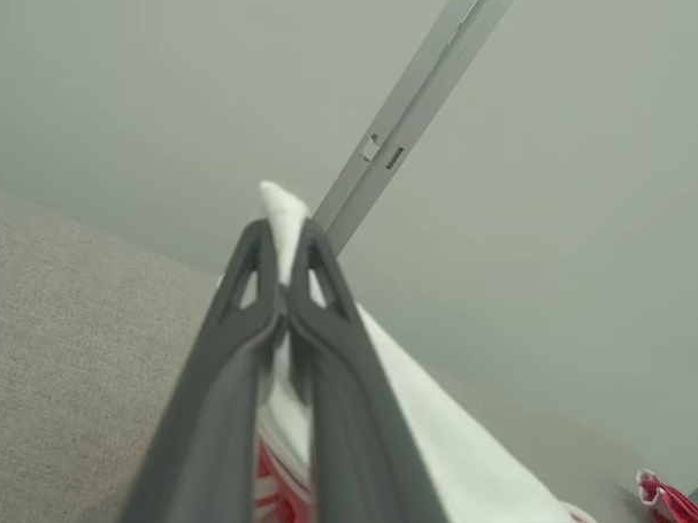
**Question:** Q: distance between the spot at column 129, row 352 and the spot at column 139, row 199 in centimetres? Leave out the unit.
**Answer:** 34.1

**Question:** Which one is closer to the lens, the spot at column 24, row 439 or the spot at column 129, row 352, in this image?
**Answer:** spot at column 24, row 439

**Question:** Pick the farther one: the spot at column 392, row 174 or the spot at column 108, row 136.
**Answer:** spot at column 392, row 174

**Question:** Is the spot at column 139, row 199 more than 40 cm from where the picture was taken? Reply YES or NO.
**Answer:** YES

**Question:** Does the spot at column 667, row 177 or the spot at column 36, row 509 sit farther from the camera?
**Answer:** spot at column 667, row 177

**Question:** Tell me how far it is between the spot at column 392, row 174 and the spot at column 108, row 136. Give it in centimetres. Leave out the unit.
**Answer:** 32.6

